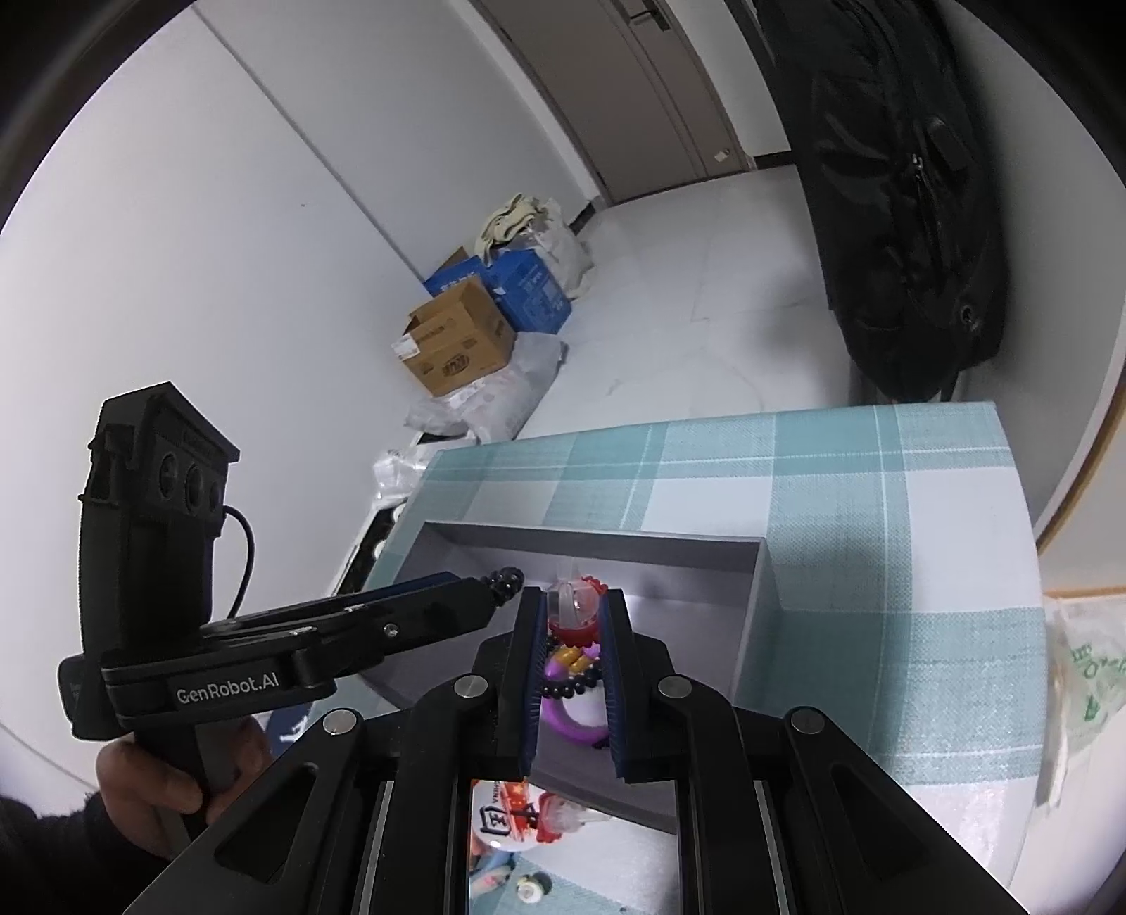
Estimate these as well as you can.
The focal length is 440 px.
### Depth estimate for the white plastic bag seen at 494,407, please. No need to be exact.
1.06 m

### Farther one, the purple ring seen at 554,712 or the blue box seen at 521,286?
the blue box

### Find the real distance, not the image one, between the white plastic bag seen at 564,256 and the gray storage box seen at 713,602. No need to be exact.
1.49 m

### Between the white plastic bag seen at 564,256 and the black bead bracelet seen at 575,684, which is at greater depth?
the white plastic bag

